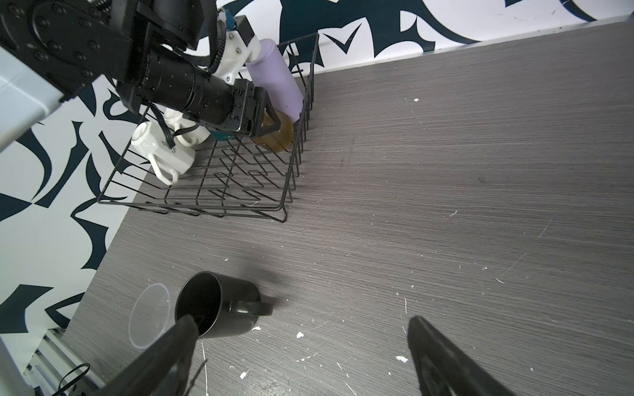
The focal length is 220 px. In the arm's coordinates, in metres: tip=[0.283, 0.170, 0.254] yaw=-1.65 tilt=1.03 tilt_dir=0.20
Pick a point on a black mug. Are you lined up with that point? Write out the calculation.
Black mug: at (232, 303)
Going straight down, the gripper lands at: (386, 330)
Error right in the image ≈ -0.183 m
Error up in the image ≈ 0.028 m
Image right, in the arm's axes = (cos(yaw), sin(yaw)) = (cos(-1.65), sin(-1.65)) = (-0.079, -0.997)
Image up, in the arm's axes = (-sin(yaw), cos(yaw)) = (0.997, -0.079)
Move = error right * image right + error up * image up = -0.183 * (-0.079, -0.997) + 0.028 * (0.997, -0.079) = (0.042, 0.180) m
Target = tip + move = (0.283, 0.170) + (0.042, 0.180) = (0.325, 0.350) m
Length of the move = sqrt(0.042^2 + 0.180^2) = 0.185 m
Lined up (within 0.02 m)? 0.185 >= 0.02, so no
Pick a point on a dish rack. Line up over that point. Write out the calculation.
Dish rack: at (238, 180)
Going straight down, the gripper lands at: (386, 330)
Error right in the image ≈ -0.271 m
Error up in the image ≈ 0.272 m
Image right, in the arm's axes = (cos(yaw), sin(yaw)) = (cos(-1.65), sin(-1.65)) = (-0.079, -0.997)
Image up, in the arm's axes = (-sin(yaw), cos(yaw)) = (0.997, -0.079)
Move = error right * image right + error up * image up = -0.271 * (-0.079, -0.997) + 0.272 * (0.997, -0.079) = (0.293, 0.249) m
Target = tip + move = (0.283, 0.170) + (0.293, 0.249) = (0.576, 0.419) m
Length of the move = sqrt(0.293^2 + 0.249^2) = 0.385 m
Lined up before the move (within 0.02 m)? 0.385 >= 0.02, so no
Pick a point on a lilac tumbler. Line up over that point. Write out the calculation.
Lilac tumbler: at (269, 72)
Going straight down, the gripper lands at: (386, 330)
Error right in the image ≈ -0.116 m
Error up in the image ≈ 0.358 m
Image right, in the arm's axes = (cos(yaw), sin(yaw)) = (cos(-1.65), sin(-1.65)) = (-0.079, -0.997)
Image up, in the arm's axes = (-sin(yaw), cos(yaw)) = (0.997, -0.079)
Move = error right * image right + error up * image up = -0.116 * (-0.079, -0.997) + 0.358 * (0.997, -0.079) = (0.366, 0.087) m
Target = tip + move = (0.283, 0.170) + (0.366, 0.087) = (0.649, 0.257) m
Length of the move = sqrt(0.366^2 + 0.087^2) = 0.376 m
Lined up before the move (within 0.02 m)? 0.376 >= 0.02, so no
